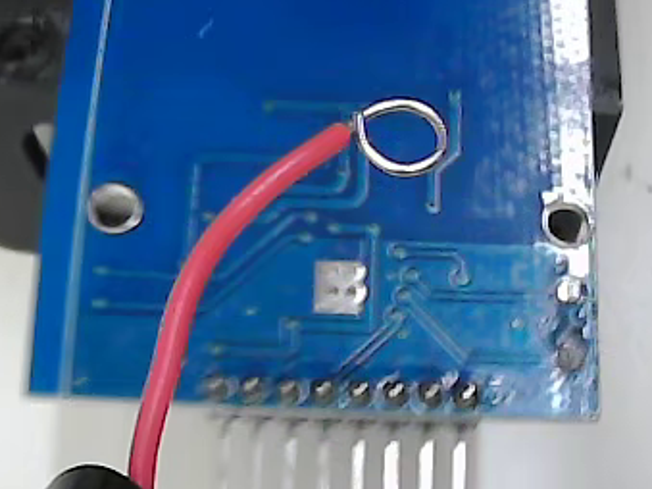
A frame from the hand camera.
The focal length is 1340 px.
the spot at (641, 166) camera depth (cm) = 26.8
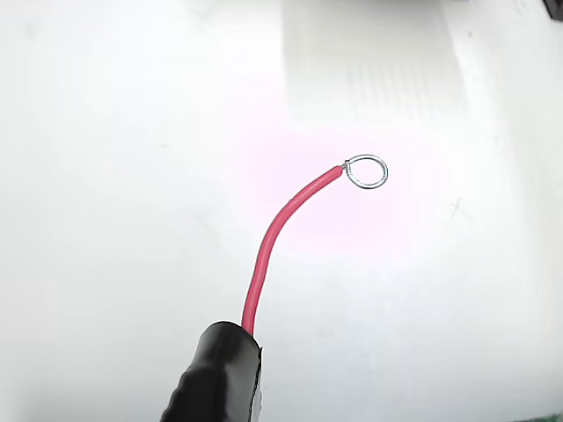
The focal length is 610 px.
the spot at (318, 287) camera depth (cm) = 23.8
